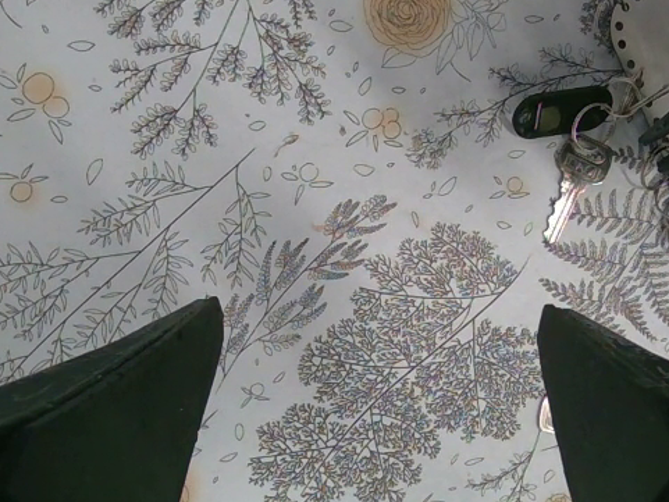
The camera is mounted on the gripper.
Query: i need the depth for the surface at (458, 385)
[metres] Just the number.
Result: 0.274
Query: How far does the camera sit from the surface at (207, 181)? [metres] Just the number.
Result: 0.259
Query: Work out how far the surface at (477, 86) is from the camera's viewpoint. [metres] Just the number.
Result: 0.267
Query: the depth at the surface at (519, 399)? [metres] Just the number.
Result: 0.277
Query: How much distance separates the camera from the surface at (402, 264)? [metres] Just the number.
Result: 0.268
